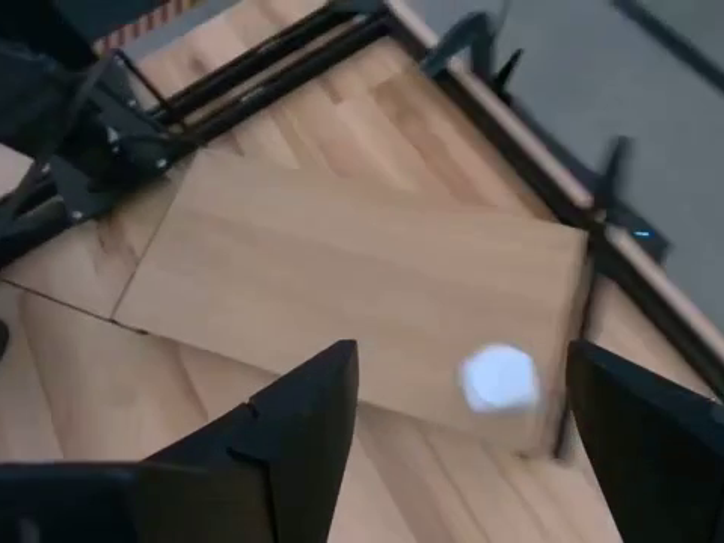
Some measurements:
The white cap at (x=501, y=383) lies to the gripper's right.
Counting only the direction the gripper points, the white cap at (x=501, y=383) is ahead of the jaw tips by 7 inches.
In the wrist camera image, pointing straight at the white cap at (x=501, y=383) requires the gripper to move down.
